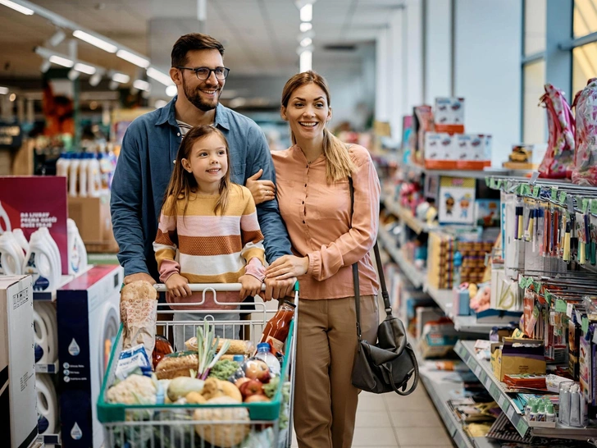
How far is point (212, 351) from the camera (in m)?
2.18
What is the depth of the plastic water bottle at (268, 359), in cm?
215.6
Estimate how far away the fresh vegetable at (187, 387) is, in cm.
194.4
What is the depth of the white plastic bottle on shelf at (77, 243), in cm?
420.1
